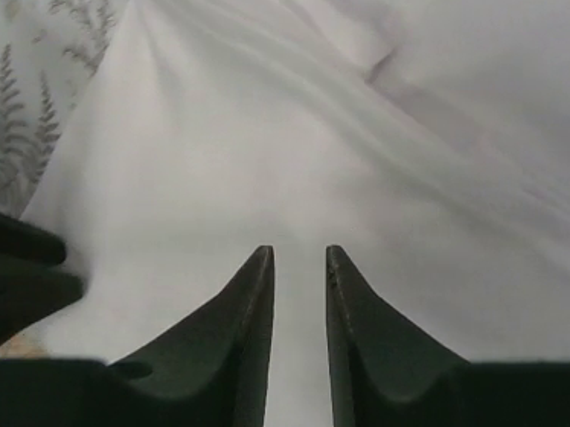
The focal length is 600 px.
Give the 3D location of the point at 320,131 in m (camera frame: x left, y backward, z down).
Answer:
(-0.014, -0.225, -0.031)

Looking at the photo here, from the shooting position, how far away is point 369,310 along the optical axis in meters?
0.101

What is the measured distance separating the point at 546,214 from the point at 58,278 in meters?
0.194

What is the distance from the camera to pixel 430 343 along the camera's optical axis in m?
0.087

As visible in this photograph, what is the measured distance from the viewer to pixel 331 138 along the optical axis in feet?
0.732

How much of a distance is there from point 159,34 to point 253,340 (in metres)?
0.200

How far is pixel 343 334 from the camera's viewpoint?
0.311ft

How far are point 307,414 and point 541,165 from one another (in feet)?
0.420

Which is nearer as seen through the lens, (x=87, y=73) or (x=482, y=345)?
(x=482, y=345)

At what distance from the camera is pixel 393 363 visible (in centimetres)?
7.8

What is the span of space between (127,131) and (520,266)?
175 millimetres

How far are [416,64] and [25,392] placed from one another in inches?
7.57

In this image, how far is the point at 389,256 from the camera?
216mm

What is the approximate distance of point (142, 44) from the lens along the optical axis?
0.262m

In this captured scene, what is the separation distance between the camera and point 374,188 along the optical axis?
8.53 inches

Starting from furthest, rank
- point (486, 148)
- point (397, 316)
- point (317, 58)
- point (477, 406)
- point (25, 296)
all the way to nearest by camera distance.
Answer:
point (25, 296)
point (317, 58)
point (486, 148)
point (397, 316)
point (477, 406)

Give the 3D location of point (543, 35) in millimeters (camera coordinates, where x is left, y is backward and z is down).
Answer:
(-83, -186, -57)

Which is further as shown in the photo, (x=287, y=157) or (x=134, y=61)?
(x=134, y=61)

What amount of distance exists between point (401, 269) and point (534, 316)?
4.7 centimetres

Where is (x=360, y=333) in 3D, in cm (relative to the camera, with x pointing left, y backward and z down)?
(-1.1, -9.1, 1.8)

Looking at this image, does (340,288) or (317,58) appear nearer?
(340,288)

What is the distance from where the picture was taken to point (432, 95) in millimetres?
204

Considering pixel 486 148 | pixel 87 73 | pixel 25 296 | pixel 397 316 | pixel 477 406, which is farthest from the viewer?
pixel 87 73
